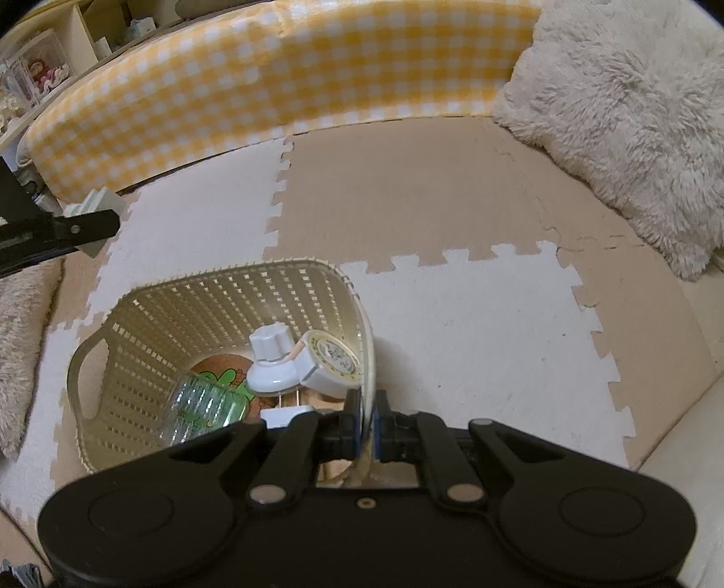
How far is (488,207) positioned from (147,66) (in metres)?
0.48

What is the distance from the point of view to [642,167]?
9.07 inches

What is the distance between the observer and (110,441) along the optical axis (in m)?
0.16

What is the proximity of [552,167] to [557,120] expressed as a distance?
6.6cm

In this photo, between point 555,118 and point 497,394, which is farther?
point 555,118

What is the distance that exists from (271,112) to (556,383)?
1.582 feet

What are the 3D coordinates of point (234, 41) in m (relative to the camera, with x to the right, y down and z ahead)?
(-0.170, -0.340, 0.291)

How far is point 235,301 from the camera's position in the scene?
0.670 feet

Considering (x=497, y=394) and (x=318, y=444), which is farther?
(x=497, y=394)

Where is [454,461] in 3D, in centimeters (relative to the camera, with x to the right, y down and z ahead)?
(1.8, 3.2, 6.7)

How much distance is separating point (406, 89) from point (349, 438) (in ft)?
1.56

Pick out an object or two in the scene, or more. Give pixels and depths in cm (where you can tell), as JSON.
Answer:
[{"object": "cork coaster", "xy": [226, 367], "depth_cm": 25.2}, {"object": "cream perforated basket", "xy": [204, 308], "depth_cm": 21.2}, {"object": "clear green bottle", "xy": [204, 403]}, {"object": "white knobbed fitting", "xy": [272, 362], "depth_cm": 21.2}, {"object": "fluffy cream cushion", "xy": [625, 118], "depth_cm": 22.2}]

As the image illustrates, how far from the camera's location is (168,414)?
227mm

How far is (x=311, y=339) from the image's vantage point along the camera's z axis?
21.1 cm

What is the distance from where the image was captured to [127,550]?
0.03m

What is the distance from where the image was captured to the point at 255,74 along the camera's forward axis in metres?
0.34

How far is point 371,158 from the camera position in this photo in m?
0.39
